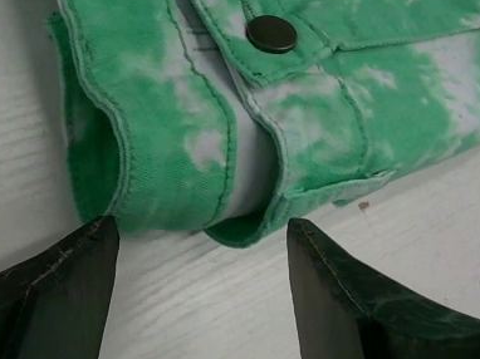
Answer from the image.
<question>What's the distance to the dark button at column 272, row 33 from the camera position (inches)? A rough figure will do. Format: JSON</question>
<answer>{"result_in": 7}</answer>
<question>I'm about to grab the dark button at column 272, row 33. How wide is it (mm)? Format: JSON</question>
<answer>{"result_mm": 19}</answer>
